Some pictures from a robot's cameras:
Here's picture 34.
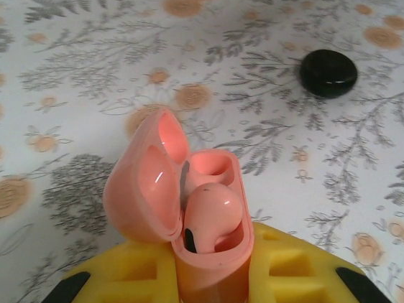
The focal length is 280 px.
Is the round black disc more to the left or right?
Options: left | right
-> right
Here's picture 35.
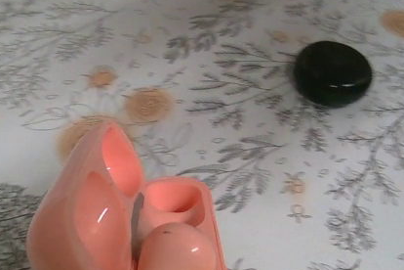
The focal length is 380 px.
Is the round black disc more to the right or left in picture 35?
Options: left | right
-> right
